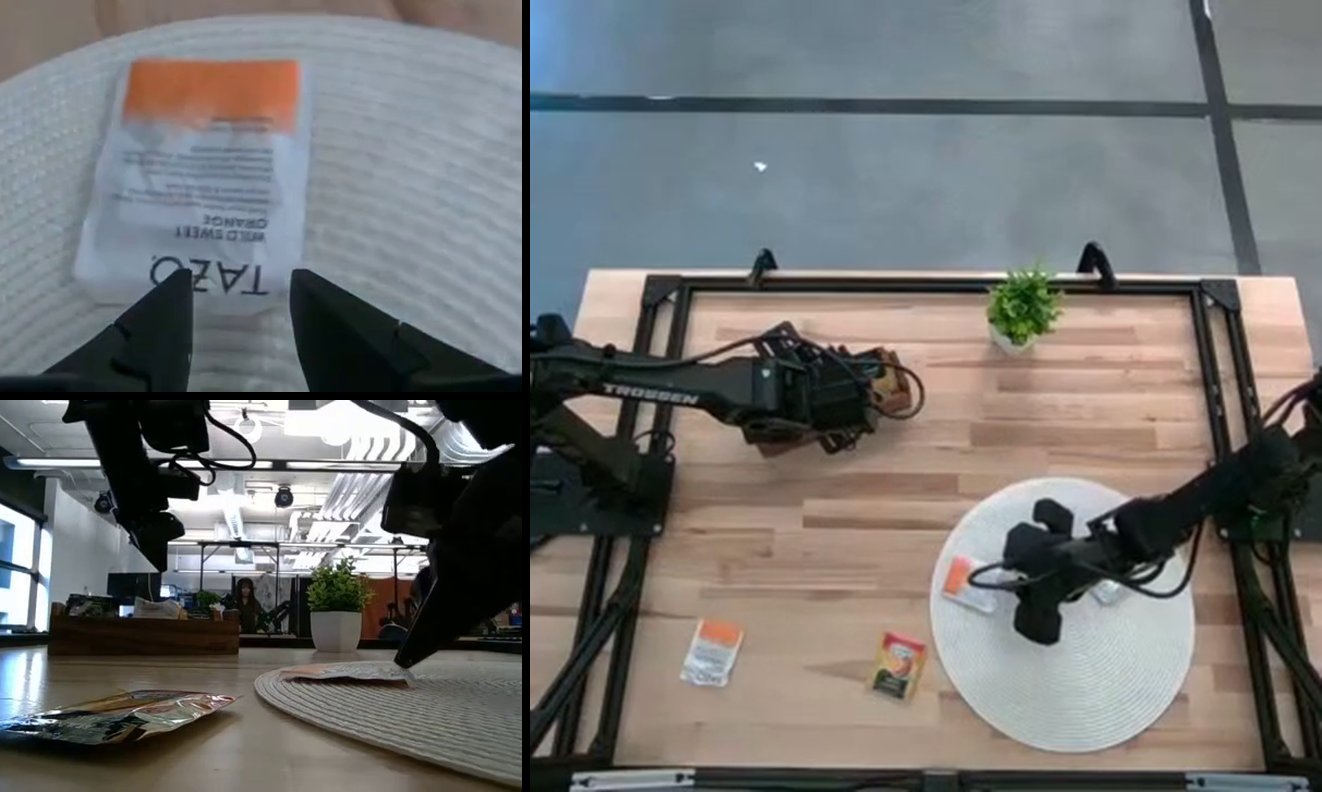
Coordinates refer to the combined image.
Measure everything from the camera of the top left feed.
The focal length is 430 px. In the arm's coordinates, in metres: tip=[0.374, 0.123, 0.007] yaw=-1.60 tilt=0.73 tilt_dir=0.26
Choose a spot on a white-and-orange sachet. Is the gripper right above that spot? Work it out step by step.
White-and-orange sachet: at (201, 172)
Spot straight below the gripper: (258, 295)
Error right in the picture ≈ -0.016 m
Error up in the picture ≈ 0.040 m
Picture right, in the arm's axes = (cos(yaw), sin(yaw)) = (cos(-1.60), sin(-1.60)) = (-0.029, -1.000)
Picture up, in the arm's axes = (-sin(yaw), cos(yaw)) = (1.000, -0.029)
Move = error right * picture right + error up * picture up = -0.016 * (-0.029, -1.000) + 0.040 * (1.000, -0.029) = (0.040, 0.015) m
Target = tip + move = (0.374, 0.123) + (0.040, 0.015) = (0.414, 0.138) m
Length of the move = sqrt(0.040^2 + 0.015^2) = 0.043 m
Lined up (within 0.02 m)? 0.043 >= 0.02, so no
